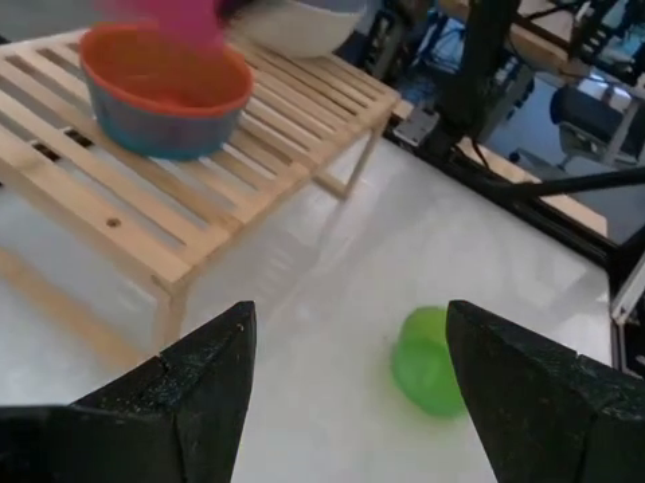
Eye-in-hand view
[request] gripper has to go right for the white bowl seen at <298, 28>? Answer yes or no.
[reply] No
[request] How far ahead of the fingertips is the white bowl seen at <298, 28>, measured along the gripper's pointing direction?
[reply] 40.3 cm from the fingertips.
